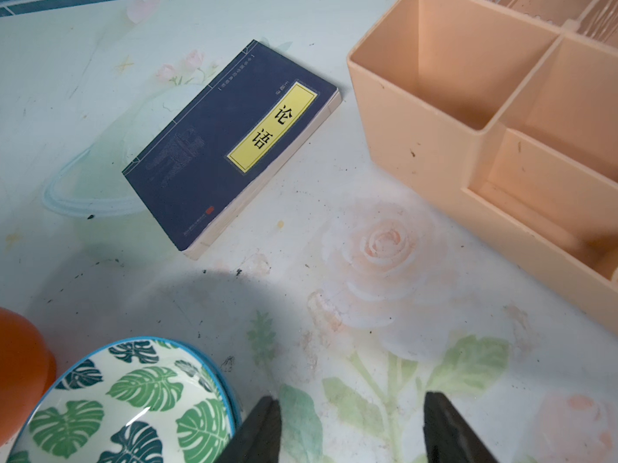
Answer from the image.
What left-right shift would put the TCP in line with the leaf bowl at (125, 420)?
14cm left.
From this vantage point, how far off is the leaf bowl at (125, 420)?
19cm.
